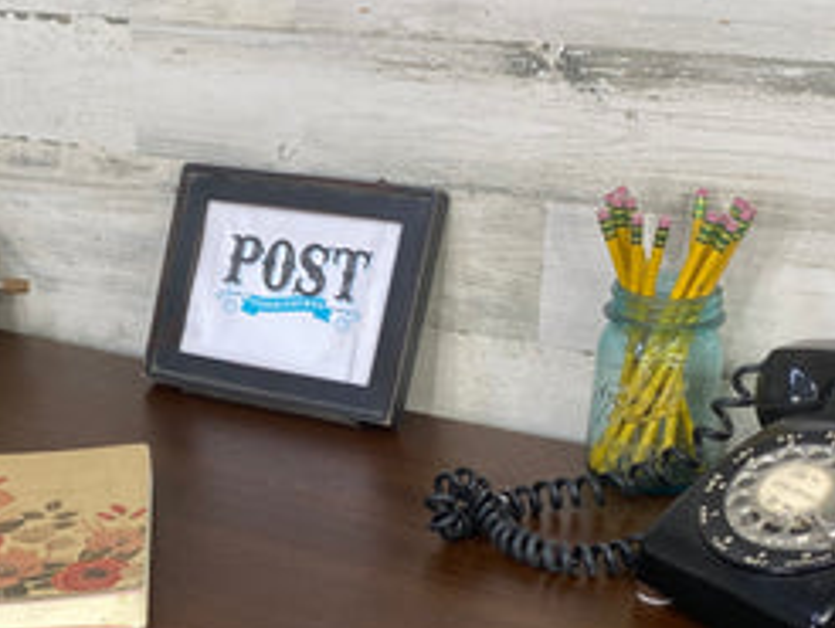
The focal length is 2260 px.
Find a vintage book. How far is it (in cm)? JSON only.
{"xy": [22, 548], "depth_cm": 129.7}
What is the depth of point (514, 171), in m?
1.44
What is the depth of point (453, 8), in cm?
142.6
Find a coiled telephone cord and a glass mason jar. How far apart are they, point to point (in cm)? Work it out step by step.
Coiled telephone cord: pixel (571, 493), depth ~ 135.9 cm
Glass mason jar: pixel (656, 388), depth ~ 133.6 cm
Difference across the image ~ 7.7 cm
Depth difference = 135.9 - 133.6 = 2.3 cm
Straight-line distance = sqrt(difference across the image**2 + depth difference**2) = sqrt(7.7**2 + 2.3**2) = 8.0 cm
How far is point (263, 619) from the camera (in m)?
1.24
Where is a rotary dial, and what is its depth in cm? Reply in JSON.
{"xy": [795, 504], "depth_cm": 118.1}
